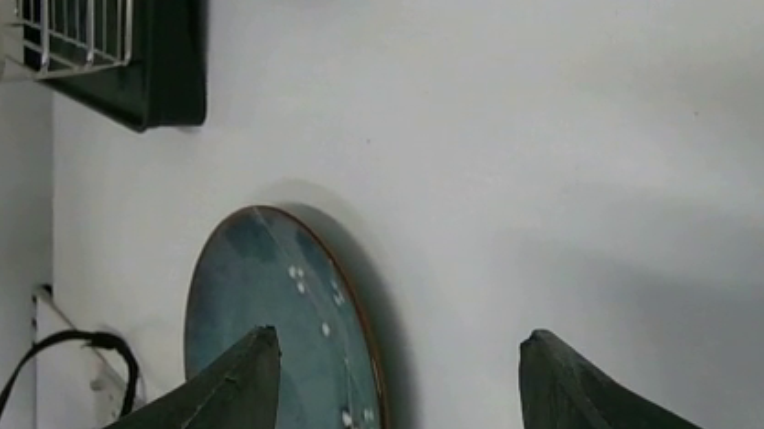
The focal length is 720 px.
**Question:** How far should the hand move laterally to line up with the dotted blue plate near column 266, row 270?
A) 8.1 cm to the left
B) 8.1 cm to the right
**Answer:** A) 8.1 cm to the left

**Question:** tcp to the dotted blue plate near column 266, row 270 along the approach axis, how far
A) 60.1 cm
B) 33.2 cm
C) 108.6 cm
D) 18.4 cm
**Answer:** D) 18.4 cm

